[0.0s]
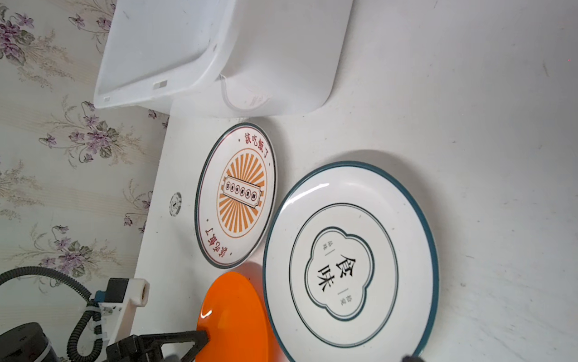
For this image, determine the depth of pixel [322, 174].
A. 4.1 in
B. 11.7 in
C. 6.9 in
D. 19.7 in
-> B
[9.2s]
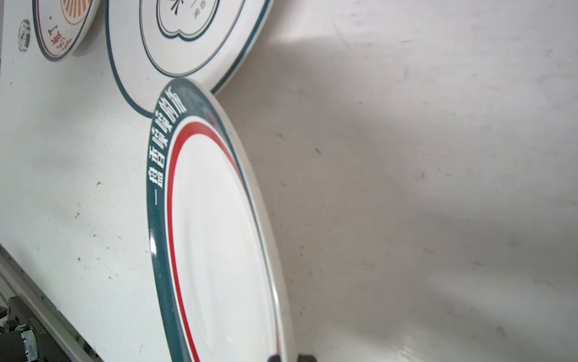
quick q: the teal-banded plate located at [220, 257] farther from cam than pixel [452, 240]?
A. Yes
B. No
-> A
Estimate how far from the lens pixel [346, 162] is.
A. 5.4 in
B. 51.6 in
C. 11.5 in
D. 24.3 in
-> A
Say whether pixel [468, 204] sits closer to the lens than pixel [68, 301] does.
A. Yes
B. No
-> A
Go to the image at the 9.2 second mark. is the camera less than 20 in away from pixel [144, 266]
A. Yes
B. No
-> A
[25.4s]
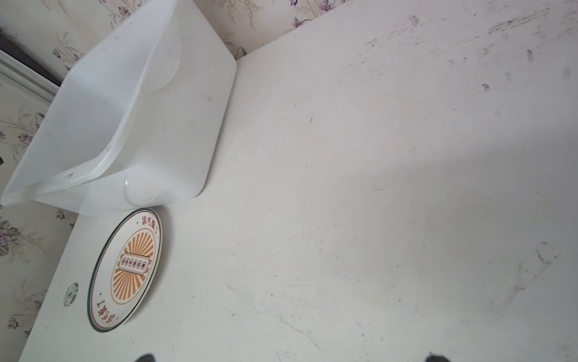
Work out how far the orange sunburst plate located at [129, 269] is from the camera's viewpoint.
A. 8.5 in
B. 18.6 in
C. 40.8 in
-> B
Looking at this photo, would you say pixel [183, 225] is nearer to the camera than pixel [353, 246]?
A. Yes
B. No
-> B
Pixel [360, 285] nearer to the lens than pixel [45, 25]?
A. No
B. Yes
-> B
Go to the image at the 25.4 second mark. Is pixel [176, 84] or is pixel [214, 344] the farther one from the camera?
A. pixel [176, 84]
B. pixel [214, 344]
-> A
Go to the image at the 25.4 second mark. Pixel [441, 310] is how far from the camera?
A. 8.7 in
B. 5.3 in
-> A
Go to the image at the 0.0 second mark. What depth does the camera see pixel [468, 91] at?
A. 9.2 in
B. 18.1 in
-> A
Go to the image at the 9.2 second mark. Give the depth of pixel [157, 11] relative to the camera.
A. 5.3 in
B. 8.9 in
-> B
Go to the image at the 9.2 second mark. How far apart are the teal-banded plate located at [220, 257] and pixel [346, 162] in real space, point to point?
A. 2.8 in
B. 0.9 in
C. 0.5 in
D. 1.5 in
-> A
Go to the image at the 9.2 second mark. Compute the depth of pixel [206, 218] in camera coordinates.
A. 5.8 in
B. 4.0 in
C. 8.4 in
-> A
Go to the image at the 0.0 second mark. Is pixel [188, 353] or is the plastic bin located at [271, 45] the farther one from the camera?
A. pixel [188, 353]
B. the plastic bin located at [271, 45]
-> A
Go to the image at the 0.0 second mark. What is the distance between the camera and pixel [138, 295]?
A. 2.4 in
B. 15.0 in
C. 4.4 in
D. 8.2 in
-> B
